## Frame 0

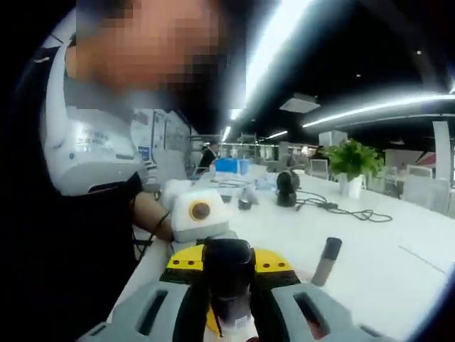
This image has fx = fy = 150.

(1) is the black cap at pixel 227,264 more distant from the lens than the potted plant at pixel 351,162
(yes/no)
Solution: No.
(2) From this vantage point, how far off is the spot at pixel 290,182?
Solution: 55.1 cm.
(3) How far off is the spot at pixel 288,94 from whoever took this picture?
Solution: 352.2 cm.
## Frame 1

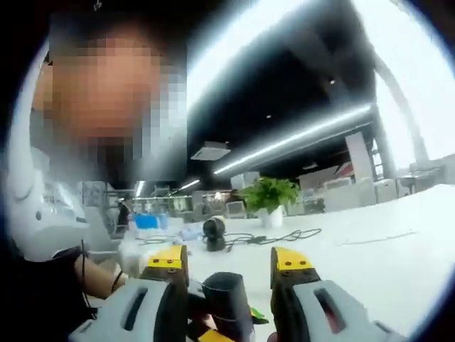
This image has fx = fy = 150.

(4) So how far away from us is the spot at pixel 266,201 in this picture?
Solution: 87.5 cm.
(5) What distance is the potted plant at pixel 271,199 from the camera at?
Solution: 86.7 cm.
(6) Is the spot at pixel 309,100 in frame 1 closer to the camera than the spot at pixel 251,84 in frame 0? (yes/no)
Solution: Yes.
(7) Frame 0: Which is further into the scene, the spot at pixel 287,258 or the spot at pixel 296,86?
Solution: The spot at pixel 296,86.
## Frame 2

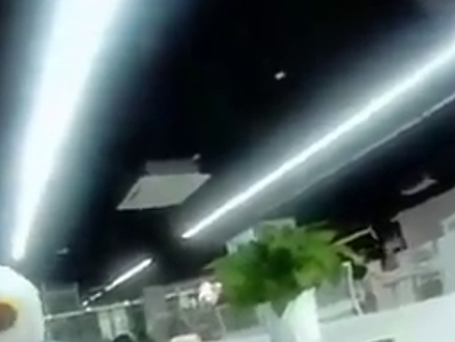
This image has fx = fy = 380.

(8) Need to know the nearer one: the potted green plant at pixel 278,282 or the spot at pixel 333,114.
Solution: The potted green plant at pixel 278,282.
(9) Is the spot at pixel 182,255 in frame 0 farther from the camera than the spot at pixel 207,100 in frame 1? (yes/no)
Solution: No.
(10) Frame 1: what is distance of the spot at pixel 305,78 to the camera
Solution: 204.4 cm.
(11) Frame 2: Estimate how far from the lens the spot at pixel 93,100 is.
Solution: 307.4 cm.
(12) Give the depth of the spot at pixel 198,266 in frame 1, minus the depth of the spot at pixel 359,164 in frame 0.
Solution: -16.0 cm.
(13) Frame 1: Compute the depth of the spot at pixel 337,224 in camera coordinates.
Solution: 60.0 cm.
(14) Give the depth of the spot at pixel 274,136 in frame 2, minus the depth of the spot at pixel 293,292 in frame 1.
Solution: 428.6 cm.
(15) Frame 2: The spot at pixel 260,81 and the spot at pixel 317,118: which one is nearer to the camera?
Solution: The spot at pixel 260,81.
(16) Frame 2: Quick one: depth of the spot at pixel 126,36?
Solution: 258.9 cm.
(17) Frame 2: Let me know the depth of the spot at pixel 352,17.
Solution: 288.9 cm.
